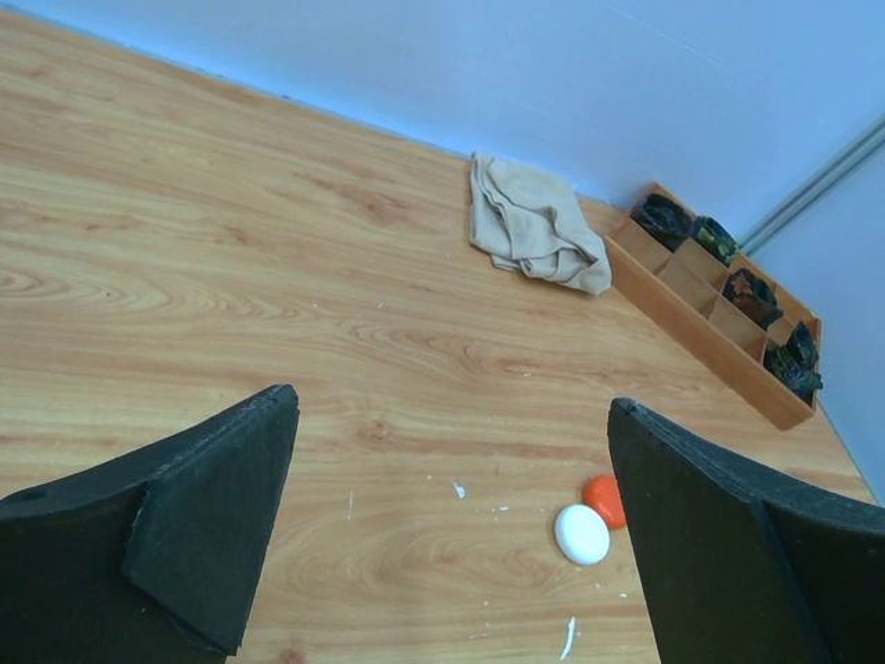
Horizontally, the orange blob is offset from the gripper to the right.
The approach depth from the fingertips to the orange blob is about 13 cm.
